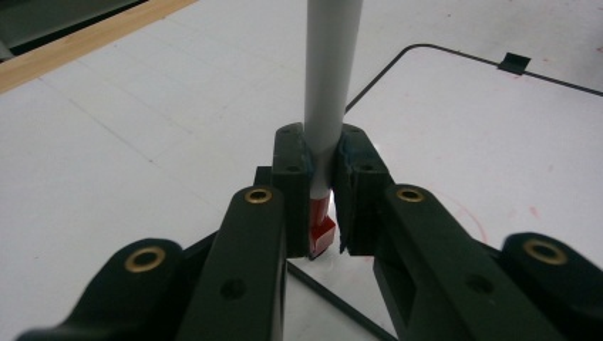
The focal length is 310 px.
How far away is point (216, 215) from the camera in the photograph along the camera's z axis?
0.157m

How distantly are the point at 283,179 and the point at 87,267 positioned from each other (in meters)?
0.120

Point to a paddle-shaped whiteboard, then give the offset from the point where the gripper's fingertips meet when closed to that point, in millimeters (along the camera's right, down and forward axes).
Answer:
(499, 128), offset (113, -20, 74)

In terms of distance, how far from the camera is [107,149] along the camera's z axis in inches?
7.50

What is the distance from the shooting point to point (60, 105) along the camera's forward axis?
221 mm

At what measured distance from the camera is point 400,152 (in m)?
0.173

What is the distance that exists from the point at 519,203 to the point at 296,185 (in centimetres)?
12.7

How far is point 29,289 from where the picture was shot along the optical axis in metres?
0.137

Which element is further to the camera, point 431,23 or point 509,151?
point 431,23

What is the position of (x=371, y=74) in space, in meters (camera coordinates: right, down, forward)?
(0.052, -0.071, 0.227)

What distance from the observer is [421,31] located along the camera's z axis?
264 millimetres

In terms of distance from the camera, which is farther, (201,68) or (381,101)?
(201,68)

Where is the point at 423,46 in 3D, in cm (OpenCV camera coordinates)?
(9.6, -9.9, 24.3)

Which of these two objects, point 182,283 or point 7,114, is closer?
point 182,283

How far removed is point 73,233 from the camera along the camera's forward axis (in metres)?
0.154

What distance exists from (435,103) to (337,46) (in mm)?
146

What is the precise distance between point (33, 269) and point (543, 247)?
19.4 centimetres

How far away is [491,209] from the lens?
14.8cm

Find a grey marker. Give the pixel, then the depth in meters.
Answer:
(330, 73), 0.081 meters
